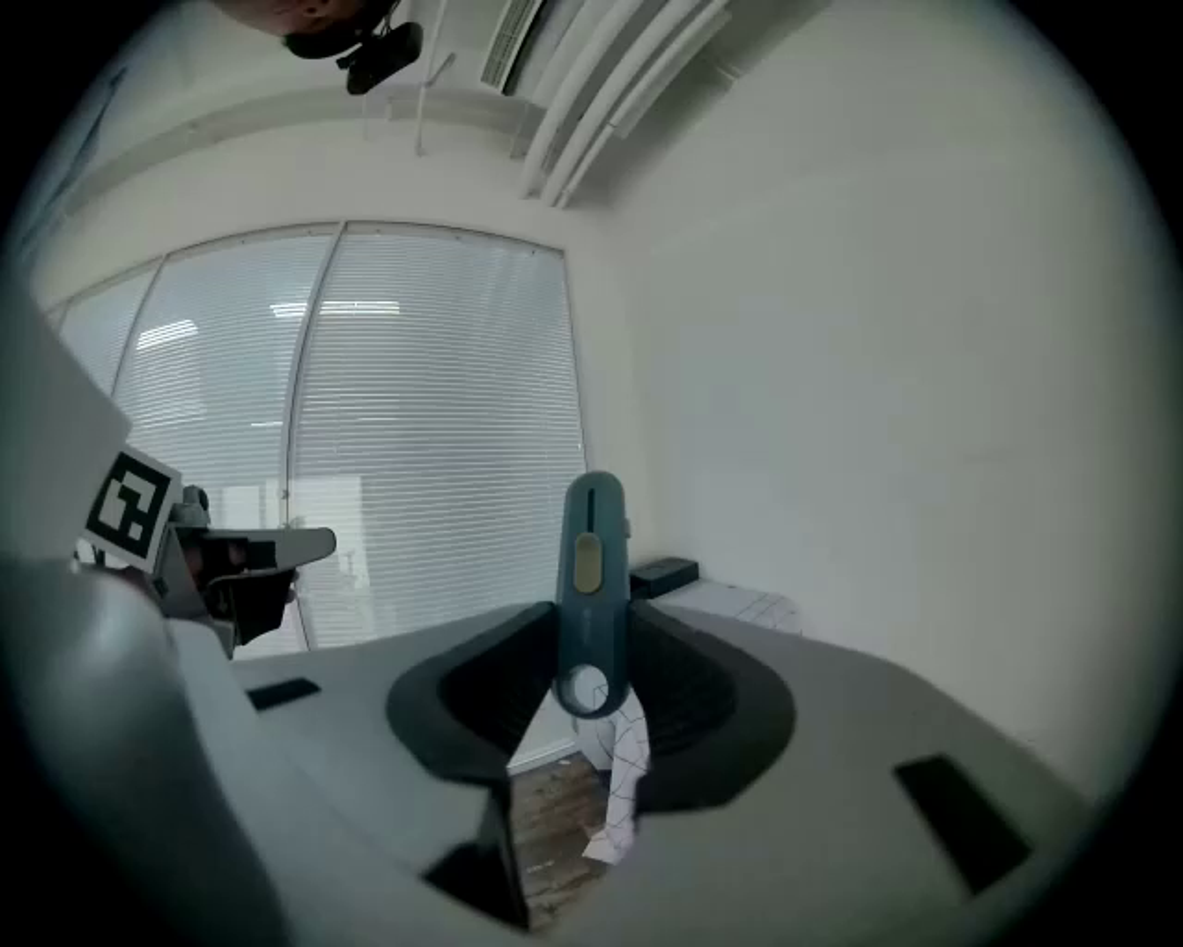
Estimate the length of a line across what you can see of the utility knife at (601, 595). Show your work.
Actual size ≈ 2.8 cm
Edges: (557, 594), (629, 596)
Size in pixels = √((629 - 557)² + (596 - 594)²) = 72 px
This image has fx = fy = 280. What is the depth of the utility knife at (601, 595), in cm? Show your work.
Depth = focal length · actual size / size in pixels = 280 · 2.8 / 72 = 10.9 cm
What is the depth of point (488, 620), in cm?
8.6
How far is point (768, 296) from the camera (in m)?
0.669
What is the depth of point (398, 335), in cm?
83.4
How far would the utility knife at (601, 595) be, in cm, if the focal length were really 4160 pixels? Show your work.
Depth = focal length · actual size / size in pixels = 4160 · 2.8 / 72 = 161.8 cm
